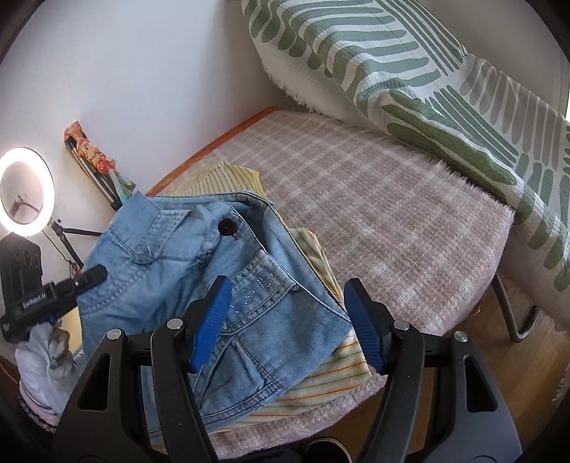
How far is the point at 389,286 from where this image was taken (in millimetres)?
188

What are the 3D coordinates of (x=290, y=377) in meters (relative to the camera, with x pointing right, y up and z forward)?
(0.003, -0.114, 0.142)

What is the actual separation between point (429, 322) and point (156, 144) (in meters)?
0.665

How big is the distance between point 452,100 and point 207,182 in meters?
0.618

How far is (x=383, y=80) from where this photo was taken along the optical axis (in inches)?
12.37

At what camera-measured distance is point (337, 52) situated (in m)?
0.302

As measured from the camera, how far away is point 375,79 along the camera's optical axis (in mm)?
310

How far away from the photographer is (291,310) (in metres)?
0.177

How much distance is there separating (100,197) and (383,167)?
2.301ft

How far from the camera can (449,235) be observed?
19.2 centimetres

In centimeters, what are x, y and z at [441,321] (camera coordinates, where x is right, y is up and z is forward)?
(13.8, -8.3, 14.9)

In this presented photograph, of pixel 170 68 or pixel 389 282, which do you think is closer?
pixel 389 282

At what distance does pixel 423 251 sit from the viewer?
195mm

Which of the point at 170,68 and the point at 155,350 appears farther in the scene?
the point at 170,68

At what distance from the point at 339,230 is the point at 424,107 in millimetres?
278

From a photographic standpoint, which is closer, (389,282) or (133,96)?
(389,282)

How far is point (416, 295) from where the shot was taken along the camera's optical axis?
17.3cm
